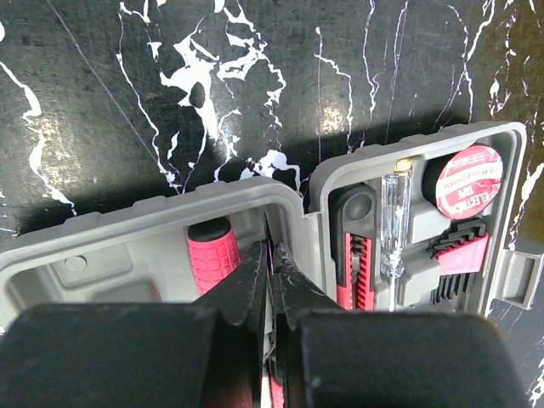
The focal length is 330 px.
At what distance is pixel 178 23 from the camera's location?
123 millimetres

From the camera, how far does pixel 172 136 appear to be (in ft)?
0.452

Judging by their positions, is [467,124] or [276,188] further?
[467,124]

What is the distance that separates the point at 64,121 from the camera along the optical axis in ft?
0.402

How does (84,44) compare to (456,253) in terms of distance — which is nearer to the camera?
(84,44)

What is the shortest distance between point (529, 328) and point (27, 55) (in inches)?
16.22

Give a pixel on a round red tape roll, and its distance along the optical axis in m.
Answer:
(469, 180), 0.173 m

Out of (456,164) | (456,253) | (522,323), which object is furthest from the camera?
(522,323)

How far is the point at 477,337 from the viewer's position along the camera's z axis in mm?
32

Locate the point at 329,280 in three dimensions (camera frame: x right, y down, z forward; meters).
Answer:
(0.028, 0.036, 0.165)

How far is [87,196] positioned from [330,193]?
4.15 inches

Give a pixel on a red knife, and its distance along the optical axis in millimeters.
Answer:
(361, 272), 182 millimeters

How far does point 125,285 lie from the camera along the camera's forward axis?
0.484ft

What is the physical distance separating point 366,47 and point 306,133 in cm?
4.7

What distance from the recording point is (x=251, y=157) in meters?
0.153

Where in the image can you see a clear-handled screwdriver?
[393,230]

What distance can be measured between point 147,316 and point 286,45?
0.133 metres

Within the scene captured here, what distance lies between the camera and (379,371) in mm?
30

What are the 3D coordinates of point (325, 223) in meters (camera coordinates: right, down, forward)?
(0.024, 0.008, 0.149)

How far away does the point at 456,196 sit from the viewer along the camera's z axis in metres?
0.176
